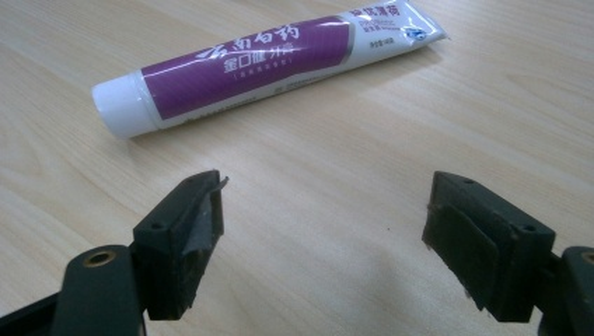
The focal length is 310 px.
Give the 3D distance separating the toothpaste tube seen at (268, 59) and the surface at (591, 133). In millimeters, please. Leave out the unit. Answer: 175
Give the 3D distance separating the surface at (461, 168) and the surface at (395, 314). In millimeters, please. Leave out the unit. Answer: 79
Give the 3D distance separating the surface at (130, 195) and the surface at (356, 254). In millimeters, please. Leave out the unit. Answer: 109
Give the 3D distance separating the surface at (187, 83) and the surface at (259, 101). In millimeters, please. Leave out the unit. Answer: 44
Compute the depth of the toothpaste tube seen at (268, 59) in camera coordinates. In millimeters, please. Leave out the unit. Answer: 151
Depth estimate for the surface at (461, 168), please. In millimeters, please. Leave out the unit. Answer: 151
Compute the depth of the surface at (395, 314) in camera coordinates. In millimeters, please. Leave out the unit. Answer: 119
